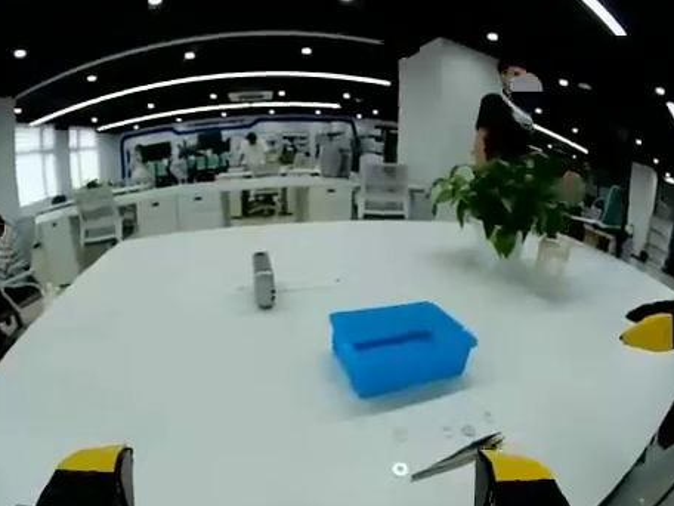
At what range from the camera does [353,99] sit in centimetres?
552.2

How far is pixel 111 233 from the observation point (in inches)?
91.40

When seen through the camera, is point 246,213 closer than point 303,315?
No

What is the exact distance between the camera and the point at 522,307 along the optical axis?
57.6 centimetres

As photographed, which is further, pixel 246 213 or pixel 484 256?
pixel 246 213

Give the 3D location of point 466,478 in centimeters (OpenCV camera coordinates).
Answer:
(13.1, 20.5, 22.0)

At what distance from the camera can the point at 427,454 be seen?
251mm

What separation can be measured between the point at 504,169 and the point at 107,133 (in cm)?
686.2

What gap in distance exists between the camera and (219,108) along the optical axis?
5125 mm

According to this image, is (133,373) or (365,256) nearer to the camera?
(133,373)

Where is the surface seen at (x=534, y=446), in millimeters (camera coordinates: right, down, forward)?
(229, 199, 246)

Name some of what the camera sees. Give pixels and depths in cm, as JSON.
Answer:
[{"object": "washers", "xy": [402, 468], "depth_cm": 23.7}, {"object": "container", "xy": [402, 343], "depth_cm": 43.7}, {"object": "tweezers", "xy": [455, 456], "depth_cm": 24.7}]

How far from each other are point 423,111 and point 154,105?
4810 millimetres

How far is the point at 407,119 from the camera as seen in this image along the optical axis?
3.639 meters

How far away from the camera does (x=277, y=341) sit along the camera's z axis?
0.433 metres

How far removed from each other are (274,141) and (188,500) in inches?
230.66

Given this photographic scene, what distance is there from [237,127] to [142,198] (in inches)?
137.18

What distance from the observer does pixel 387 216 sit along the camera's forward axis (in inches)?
118.18
